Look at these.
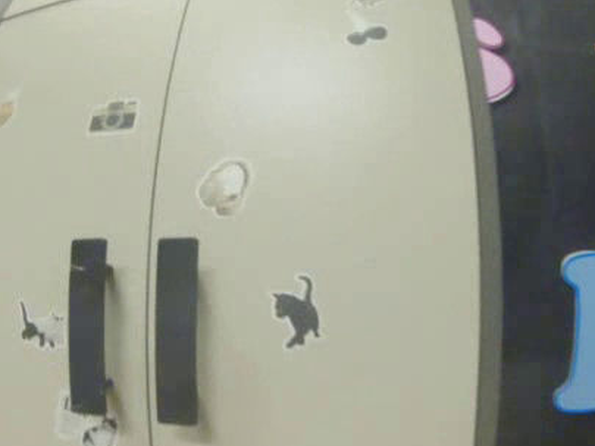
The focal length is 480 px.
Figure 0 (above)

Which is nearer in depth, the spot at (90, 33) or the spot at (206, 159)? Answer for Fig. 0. the spot at (206, 159)
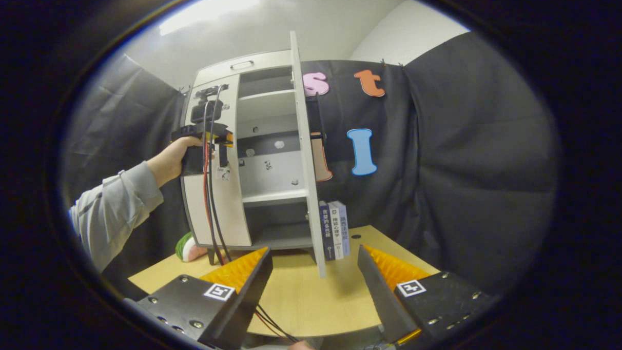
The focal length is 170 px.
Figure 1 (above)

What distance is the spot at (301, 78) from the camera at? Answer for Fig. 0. 38.4 centimeters
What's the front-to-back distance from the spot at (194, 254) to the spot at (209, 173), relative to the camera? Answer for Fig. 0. 4.8 centimeters
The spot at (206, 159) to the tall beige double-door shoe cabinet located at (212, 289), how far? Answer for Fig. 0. 11.8 centimeters
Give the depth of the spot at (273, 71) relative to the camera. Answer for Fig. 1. 58.6 centimeters
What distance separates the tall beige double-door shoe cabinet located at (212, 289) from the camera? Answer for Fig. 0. 34.6 centimeters
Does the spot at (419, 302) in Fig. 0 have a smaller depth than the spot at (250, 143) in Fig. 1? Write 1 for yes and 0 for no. 1
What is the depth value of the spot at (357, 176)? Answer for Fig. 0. 35.6 centimeters
